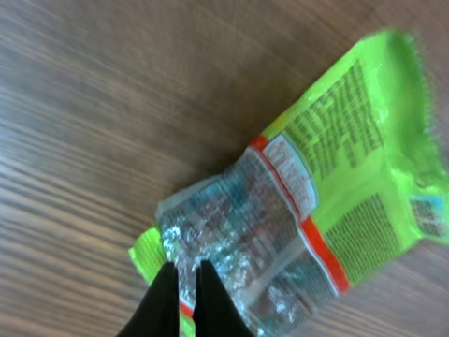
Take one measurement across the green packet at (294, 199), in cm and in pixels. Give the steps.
Actual span ≈ 18.0 cm
Endpoints: (141, 273), (430, 134)
Span in the image = √((430 - 141)² + (273 - 134)²) = 321 px
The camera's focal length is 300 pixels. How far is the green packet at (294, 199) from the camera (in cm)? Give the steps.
Distance from the camera = focal length · actual span / span in the image = 300 · 18.0 / 321 = 16.8 cm
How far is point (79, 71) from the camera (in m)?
0.13
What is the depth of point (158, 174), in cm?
15.7
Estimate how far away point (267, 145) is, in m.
0.13
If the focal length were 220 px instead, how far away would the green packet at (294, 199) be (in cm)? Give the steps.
Distance from the camera = focal length · actual span / span in the image = 220 · 18.0 / 321 = 12.3 cm
